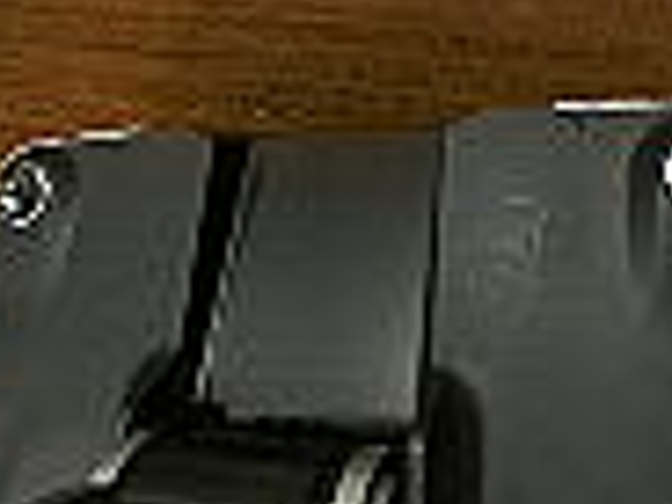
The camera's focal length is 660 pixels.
Tell me the distance from the camera to the brown wood-grain floor at column 332, row 25. Answer in m. 0.807
Work out how far the surface at column 595, row 478 is from the camera's viewpoint. Answer in m. 0.378
Camera-wise, the surface at column 609, row 500 or the surface at column 215, row 230, which is closer? surface at column 609, row 500
How far from the surface at column 69, row 157 is the brown wood-grain floor at column 332, row 25? Answer in m. 0.365
